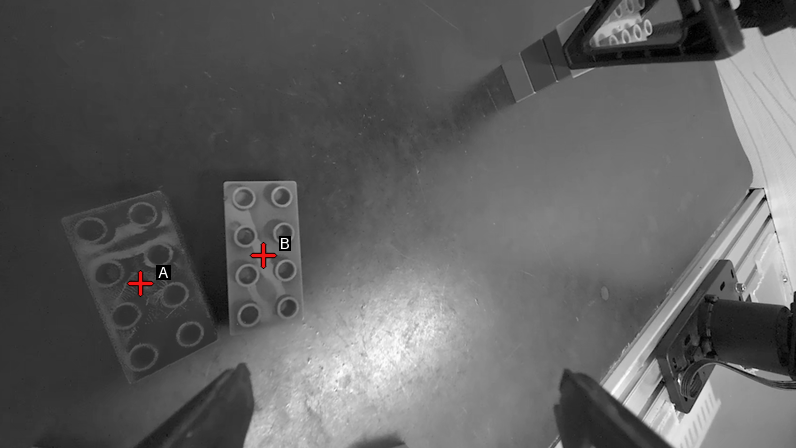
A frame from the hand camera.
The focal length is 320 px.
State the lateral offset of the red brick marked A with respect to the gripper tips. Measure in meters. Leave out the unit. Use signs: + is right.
-0.103

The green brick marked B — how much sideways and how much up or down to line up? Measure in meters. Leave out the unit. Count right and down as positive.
[-0.064, -0.006]

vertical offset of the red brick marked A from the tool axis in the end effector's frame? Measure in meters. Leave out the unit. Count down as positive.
-0.008

